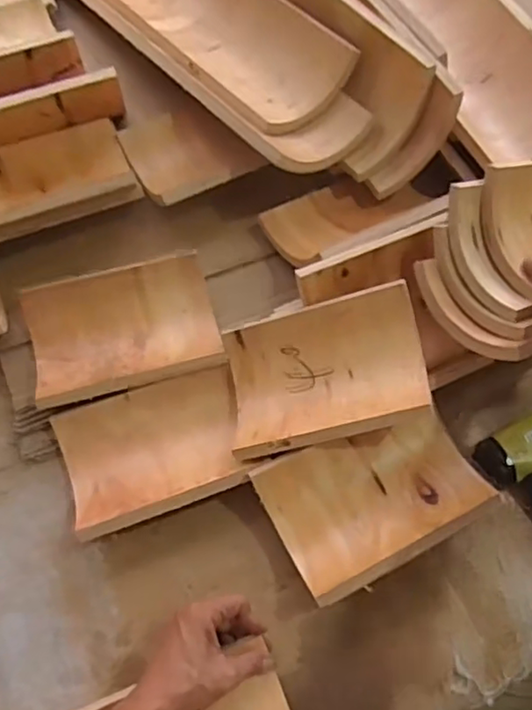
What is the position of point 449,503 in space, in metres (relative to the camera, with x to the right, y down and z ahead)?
(0.176, 0.143, 0.572)

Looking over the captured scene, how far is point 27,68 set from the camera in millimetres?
760

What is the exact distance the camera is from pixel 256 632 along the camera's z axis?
0.547 metres

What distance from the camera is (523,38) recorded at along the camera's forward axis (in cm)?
74.5

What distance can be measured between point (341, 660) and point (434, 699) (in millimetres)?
93

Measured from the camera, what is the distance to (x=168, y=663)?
19.19 inches

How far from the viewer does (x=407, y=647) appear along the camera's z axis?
55.4 centimetres

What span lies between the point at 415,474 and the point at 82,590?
0.341 metres

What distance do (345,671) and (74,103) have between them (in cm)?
67.1

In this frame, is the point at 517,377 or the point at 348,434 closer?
the point at 348,434

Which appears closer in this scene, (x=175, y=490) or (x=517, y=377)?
(x=175, y=490)

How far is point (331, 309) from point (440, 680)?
37.0 cm

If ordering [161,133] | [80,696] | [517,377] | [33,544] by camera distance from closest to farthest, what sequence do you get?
[80,696]
[33,544]
[517,377]
[161,133]

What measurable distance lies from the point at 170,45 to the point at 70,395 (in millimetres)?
462

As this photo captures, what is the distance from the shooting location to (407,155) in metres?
0.737

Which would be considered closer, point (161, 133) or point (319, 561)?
point (319, 561)

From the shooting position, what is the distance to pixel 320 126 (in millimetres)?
740

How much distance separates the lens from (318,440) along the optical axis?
594 mm

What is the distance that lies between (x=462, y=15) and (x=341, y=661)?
753 mm

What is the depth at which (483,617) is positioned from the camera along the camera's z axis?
562 mm

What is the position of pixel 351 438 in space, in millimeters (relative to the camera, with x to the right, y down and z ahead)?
(86, 84, 609)

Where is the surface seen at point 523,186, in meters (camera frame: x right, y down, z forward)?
(0.263, -0.169, 0.641)

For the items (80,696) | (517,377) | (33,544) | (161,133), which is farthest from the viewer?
(161,133)
